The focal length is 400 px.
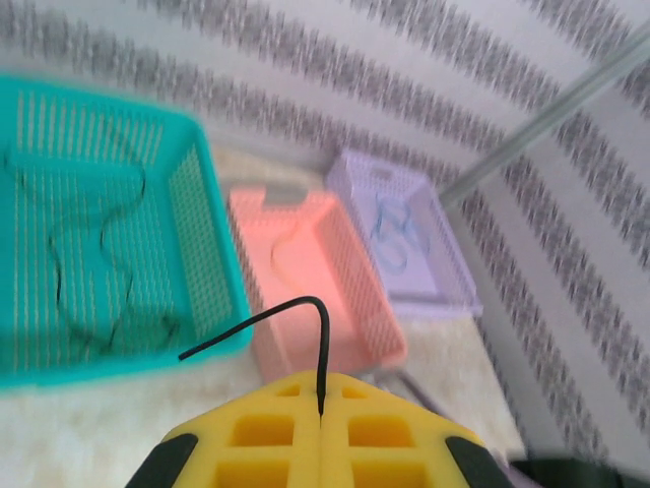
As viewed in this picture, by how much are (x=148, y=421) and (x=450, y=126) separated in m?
0.768

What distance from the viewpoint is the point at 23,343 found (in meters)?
0.404

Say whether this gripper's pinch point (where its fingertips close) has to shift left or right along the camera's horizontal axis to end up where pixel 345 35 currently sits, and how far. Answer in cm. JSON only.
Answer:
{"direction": "right", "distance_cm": 4.3}

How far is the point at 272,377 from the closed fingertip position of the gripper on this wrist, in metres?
0.436

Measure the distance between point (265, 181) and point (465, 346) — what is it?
1.680 feet

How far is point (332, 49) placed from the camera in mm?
643

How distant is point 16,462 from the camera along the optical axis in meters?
0.358

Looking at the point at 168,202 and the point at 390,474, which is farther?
the point at 168,202

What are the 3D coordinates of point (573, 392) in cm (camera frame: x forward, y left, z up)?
(75.4, -48.7, -27.7)

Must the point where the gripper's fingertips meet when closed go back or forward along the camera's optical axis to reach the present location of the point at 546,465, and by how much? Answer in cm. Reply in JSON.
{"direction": "forward", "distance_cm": 17.2}

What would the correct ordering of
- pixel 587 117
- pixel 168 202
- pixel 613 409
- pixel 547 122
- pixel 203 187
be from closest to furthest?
pixel 203 187, pixel 168 202, pixel 613 409, pixel 587 117, pixel 547 122

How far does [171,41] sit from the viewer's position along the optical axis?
58.0 cm

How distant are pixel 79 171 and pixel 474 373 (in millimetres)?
757

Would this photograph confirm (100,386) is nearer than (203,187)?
Yes

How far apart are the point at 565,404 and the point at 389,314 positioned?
0.443 meters

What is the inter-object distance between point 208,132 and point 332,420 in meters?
0.724

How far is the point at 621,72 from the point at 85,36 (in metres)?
0.928

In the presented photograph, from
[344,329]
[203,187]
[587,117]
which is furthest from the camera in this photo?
[587,117]

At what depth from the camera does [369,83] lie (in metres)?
0.716

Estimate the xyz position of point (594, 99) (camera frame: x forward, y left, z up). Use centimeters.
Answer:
(79.5, -55.6, 29.8)

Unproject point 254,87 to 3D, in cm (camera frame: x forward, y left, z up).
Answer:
(67.6, 10.8, 27.0)

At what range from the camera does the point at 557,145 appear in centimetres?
84.5

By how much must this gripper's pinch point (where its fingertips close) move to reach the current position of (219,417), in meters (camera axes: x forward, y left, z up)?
(-0.023, 0.018, 0.004)

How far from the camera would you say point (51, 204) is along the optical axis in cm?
49.1

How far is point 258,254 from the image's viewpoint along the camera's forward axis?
630mm

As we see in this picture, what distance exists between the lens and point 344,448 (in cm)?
6.1
